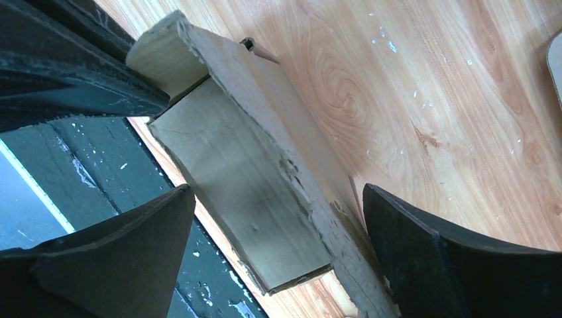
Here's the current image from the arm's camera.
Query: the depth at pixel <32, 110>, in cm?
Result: That's 8.2 cm.
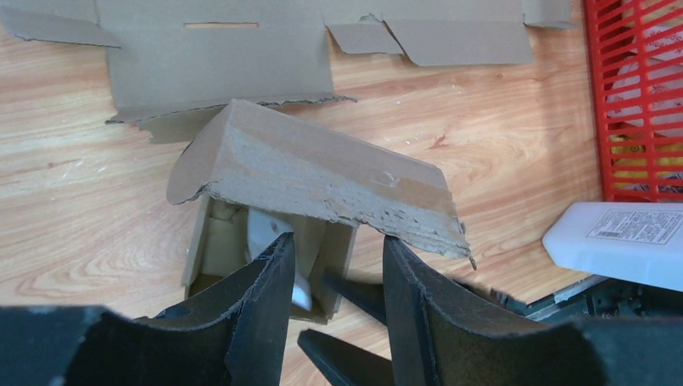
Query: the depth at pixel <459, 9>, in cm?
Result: That's 38.4 cm.
